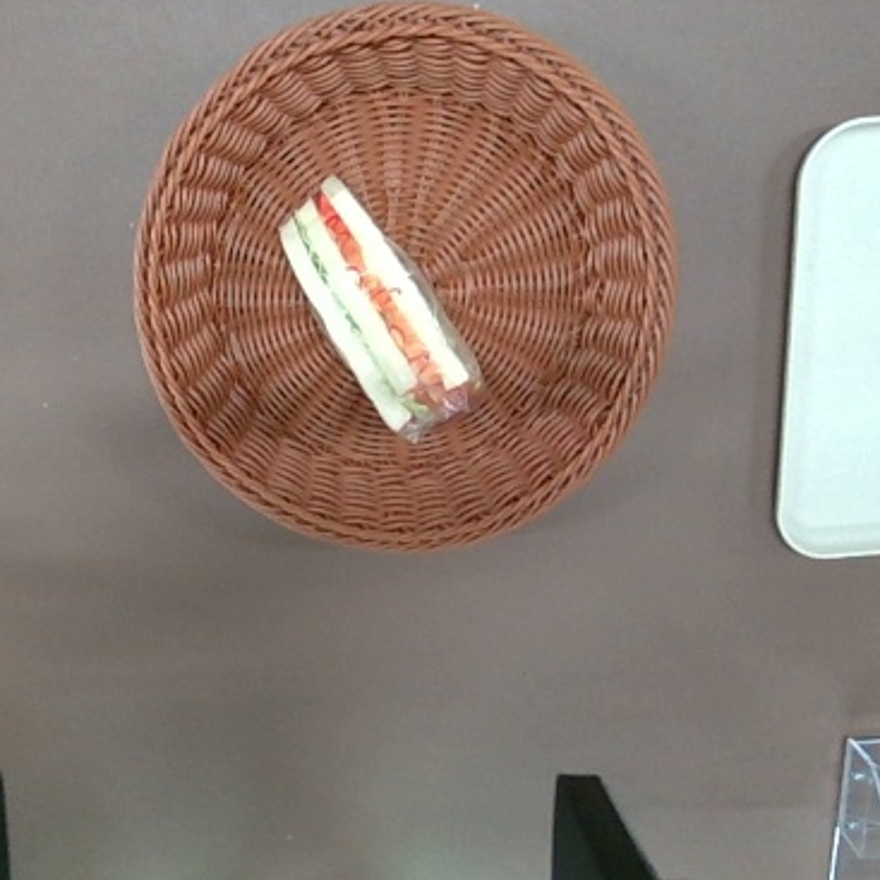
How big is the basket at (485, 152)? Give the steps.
Actual size ≈ 29.0 cm
Edges: (404, 3), (404, 550)
Size in pixels = 550 − 3 = 547 px
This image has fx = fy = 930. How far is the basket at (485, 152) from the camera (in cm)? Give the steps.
Distance = focal length × actual size ÷ size in pixels = 930 × 29.0 ÷ 547 = 49.3 cm
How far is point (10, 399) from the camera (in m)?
0.58
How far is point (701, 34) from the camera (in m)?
0.51
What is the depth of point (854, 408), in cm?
57.1
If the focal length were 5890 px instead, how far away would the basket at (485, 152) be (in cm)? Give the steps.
Distance = focal length × actual size ÷ size in pixels = 5890 × 29.0 ÷ 547 = 312.3 cm
